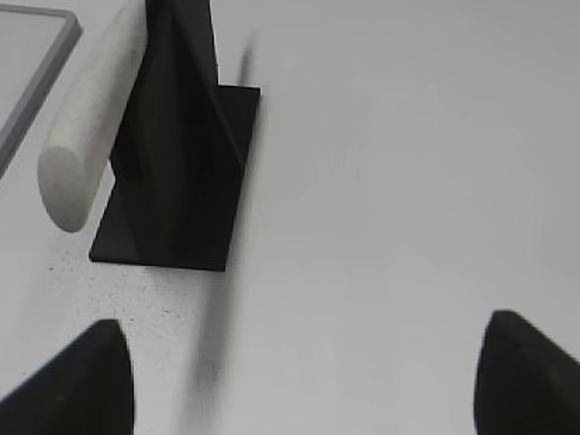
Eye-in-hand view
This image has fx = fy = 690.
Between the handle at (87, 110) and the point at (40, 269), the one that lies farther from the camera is the point at (40, 269).
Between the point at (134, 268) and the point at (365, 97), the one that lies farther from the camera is the point at (365, 97).
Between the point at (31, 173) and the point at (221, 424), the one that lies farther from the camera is the point at (31, 173).
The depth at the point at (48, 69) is 504 mm.
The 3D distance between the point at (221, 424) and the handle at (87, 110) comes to 168 mm.
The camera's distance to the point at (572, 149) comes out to 462 mm.
